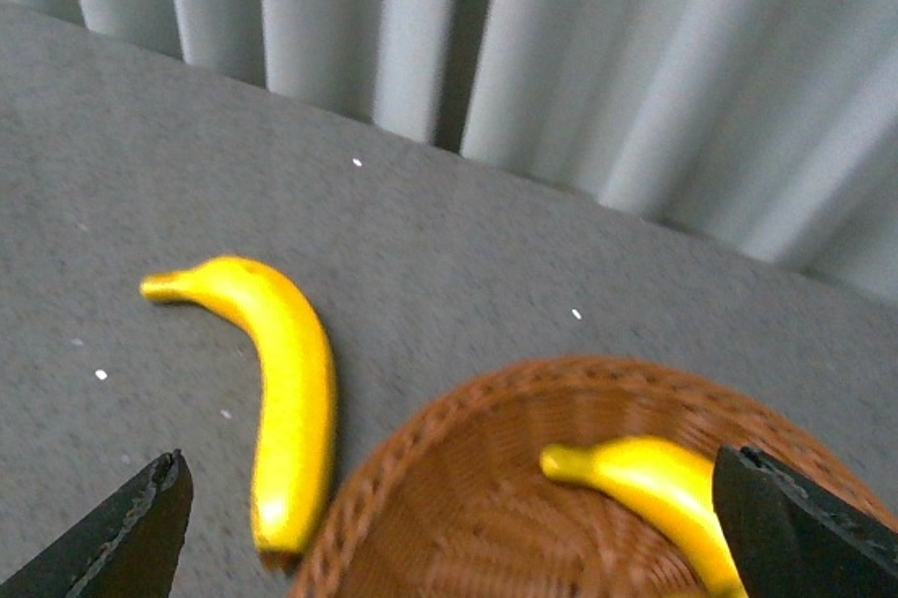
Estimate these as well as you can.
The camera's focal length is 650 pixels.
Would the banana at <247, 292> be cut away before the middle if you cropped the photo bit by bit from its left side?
yes

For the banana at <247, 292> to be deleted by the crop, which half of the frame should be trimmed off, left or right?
left

